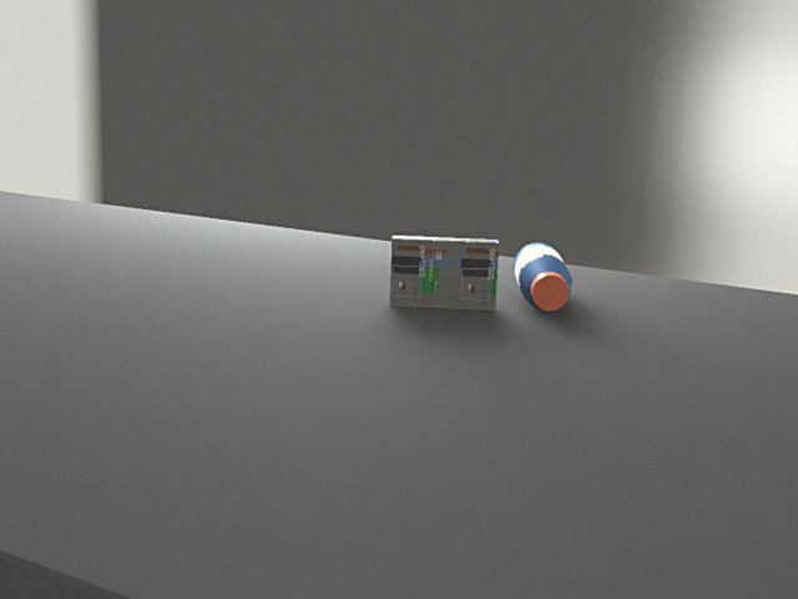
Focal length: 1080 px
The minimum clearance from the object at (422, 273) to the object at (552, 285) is 21mm.
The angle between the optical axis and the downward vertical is 78 deg.
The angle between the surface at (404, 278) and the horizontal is 90 deg.
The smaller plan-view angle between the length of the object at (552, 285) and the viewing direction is 2 deg.
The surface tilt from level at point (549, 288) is 90 deg.
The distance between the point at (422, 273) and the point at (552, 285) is 109mm.
